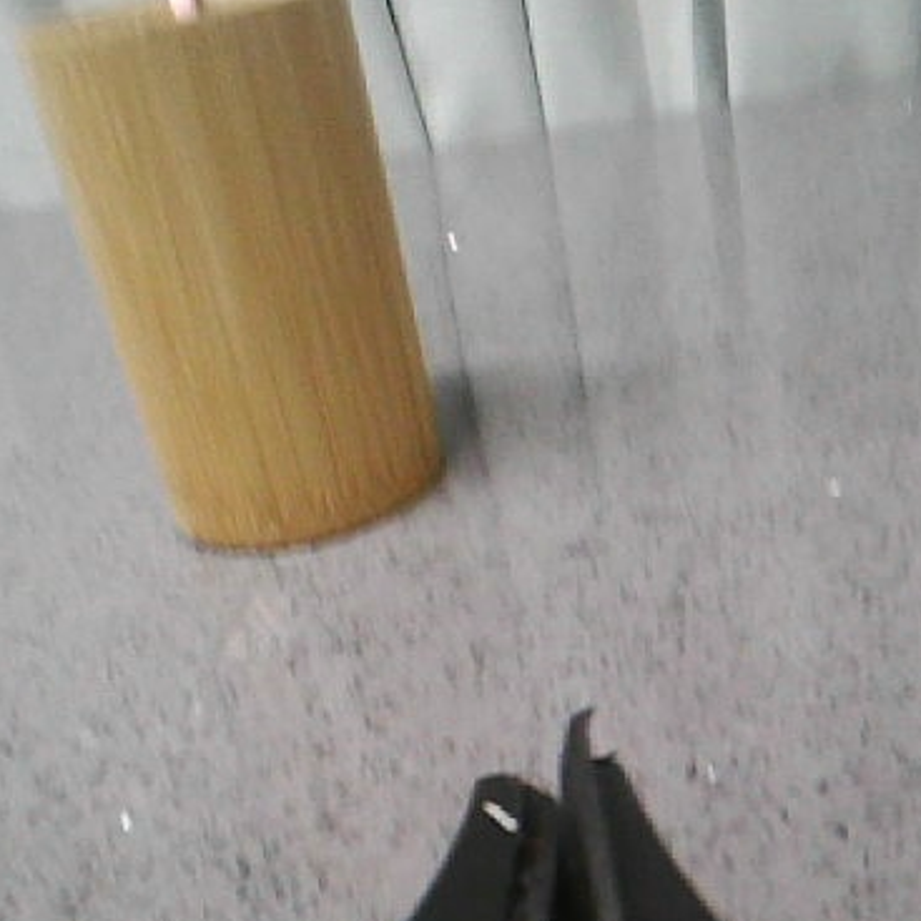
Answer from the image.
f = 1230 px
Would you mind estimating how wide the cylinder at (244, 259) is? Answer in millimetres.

75

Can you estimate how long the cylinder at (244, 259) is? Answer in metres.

0.129

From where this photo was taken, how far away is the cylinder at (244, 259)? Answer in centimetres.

29.6

